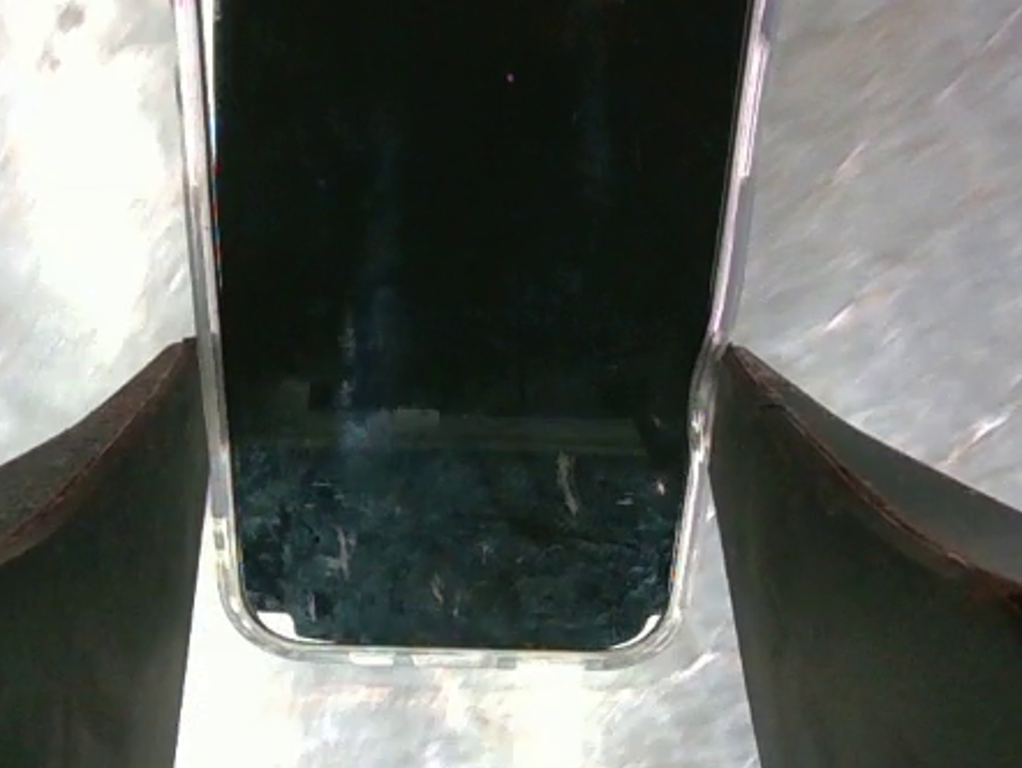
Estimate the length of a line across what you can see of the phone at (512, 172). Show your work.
Actual size: about 7.5 cm
Edges: (188, 172), (745, 172)
Size in the image = 745 - 188 = 557 px
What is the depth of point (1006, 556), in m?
0.072
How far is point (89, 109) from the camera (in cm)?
14.0
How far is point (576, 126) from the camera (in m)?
0.129
